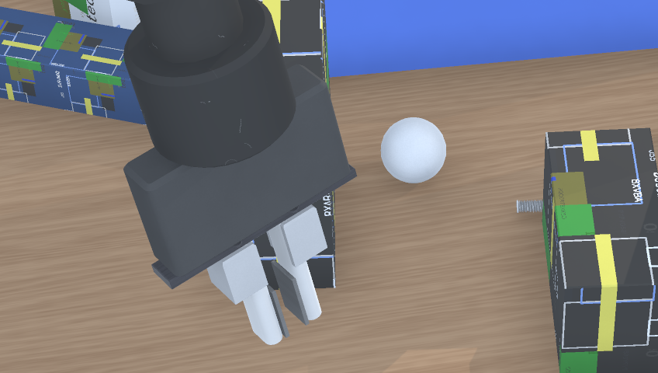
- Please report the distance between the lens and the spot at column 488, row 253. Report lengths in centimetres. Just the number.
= 127
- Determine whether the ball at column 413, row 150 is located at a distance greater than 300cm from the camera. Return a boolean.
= False
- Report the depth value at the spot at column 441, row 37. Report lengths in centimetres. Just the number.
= 137
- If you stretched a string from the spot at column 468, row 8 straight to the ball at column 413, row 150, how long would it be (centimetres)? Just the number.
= 12
